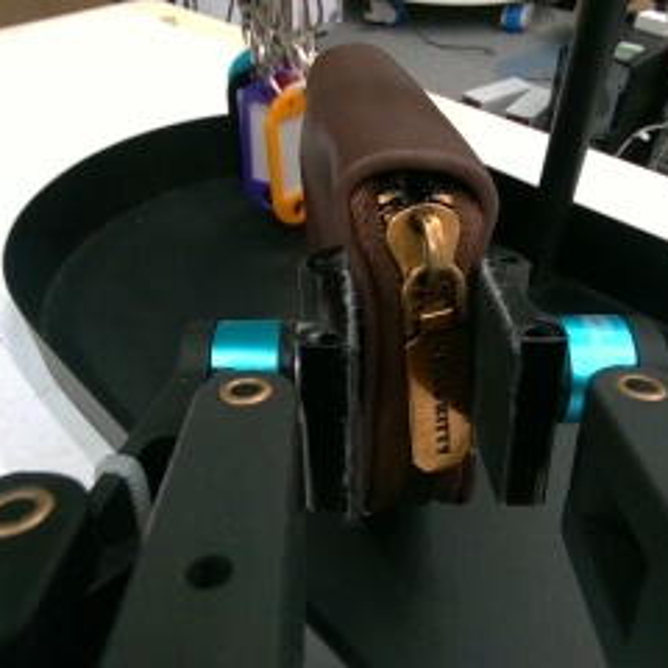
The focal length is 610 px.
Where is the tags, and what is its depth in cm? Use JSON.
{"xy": [276, 132], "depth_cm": 20.1}
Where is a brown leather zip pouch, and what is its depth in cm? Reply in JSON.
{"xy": [393, 179], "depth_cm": 10.4}
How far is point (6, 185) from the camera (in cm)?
27.2
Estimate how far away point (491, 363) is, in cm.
9.4
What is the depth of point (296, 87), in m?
0.199
